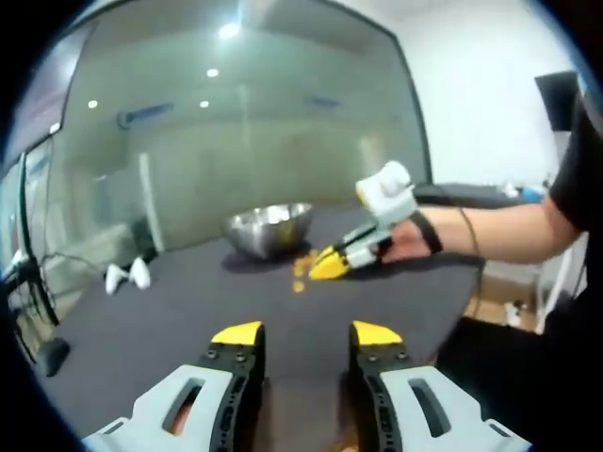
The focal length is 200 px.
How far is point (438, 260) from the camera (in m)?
0.279
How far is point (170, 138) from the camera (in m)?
0.532
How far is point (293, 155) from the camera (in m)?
0.797
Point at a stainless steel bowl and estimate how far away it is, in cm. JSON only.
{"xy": [267, 233], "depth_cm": 32.9}
